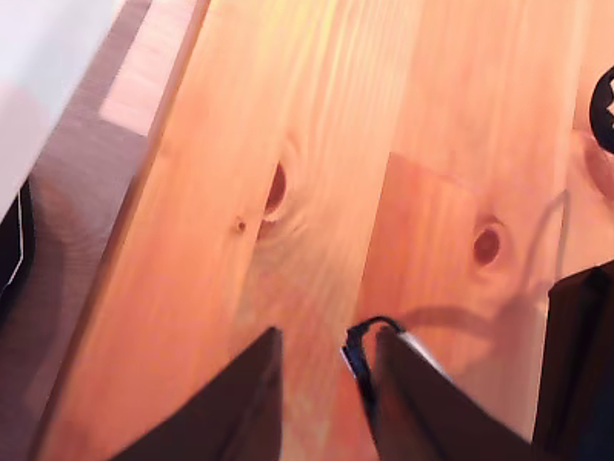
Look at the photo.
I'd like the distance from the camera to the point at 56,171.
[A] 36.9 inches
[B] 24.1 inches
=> A
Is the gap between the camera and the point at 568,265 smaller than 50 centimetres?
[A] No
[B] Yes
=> B
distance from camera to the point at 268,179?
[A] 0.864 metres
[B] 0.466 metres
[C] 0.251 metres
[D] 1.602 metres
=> C
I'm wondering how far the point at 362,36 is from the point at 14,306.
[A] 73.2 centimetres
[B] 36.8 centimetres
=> A
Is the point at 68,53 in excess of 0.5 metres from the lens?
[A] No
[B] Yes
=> A
